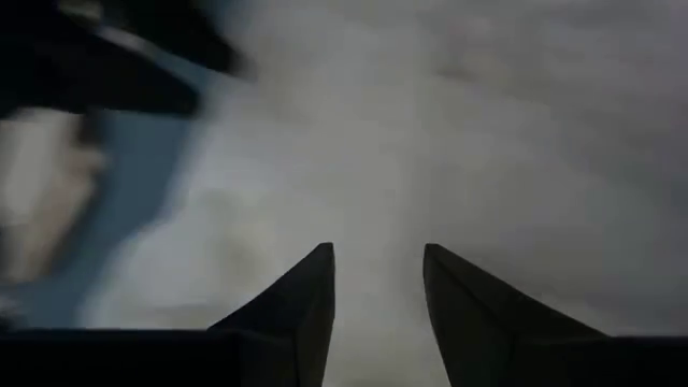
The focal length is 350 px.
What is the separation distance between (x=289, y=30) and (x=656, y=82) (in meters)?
0.176

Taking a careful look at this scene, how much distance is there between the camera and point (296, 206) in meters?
0.199

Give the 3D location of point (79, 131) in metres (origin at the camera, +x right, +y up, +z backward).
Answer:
(-0.244, 0.059, -0.314)

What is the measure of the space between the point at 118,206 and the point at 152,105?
227mm

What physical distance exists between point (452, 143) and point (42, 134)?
1.325 ft

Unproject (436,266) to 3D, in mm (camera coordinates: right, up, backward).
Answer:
(23, -18, -89)

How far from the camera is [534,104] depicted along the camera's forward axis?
0.446ft

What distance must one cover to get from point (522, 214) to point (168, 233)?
0.246 m

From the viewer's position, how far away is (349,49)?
0.183 meters

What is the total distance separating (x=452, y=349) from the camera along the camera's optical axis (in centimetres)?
8.2

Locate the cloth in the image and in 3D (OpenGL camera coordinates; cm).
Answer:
(485, 128), at (5.8, 2.8, -14.5)

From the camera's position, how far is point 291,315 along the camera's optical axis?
6.2 cm

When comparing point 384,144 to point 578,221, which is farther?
point 384,144

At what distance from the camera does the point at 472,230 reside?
146 mm

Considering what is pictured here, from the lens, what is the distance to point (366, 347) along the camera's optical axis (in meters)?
0.171

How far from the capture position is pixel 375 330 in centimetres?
16.9

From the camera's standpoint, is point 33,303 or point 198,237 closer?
point 198,237

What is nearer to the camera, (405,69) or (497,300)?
(497,300)
